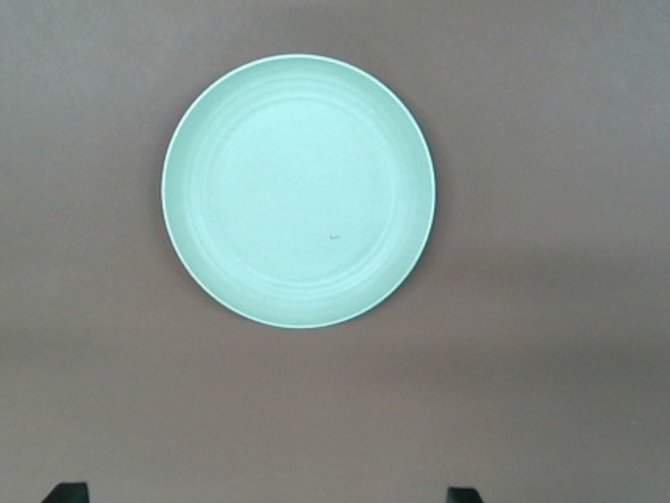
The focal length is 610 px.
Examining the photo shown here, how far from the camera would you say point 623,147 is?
51.7cm

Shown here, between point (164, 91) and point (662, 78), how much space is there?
1.345ft

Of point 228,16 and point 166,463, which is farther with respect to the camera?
point 166,463

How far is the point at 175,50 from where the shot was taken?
501mm

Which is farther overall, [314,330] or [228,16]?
[314,330]

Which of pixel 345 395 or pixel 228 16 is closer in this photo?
pixel 228 16

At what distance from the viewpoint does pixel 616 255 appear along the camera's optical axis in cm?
53.4

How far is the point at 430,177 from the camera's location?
502mm

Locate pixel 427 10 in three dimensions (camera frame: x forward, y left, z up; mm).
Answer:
(496, -74, 193)

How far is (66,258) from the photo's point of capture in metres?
0.54

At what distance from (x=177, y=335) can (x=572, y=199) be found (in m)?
0.37

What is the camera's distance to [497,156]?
519 mm

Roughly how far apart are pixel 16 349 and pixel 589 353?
532 millimetres

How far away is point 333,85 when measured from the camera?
0.50 metres

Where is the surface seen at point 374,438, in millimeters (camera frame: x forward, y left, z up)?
(569, -37, -178)

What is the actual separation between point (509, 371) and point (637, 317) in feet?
0.40

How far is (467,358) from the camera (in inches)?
21.76

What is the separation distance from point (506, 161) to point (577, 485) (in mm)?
317

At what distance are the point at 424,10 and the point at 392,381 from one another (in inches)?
12.64

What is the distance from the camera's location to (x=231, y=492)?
22.91 inches

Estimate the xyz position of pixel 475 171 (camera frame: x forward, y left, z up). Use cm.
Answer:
(52.1, -11.9, 6.8)
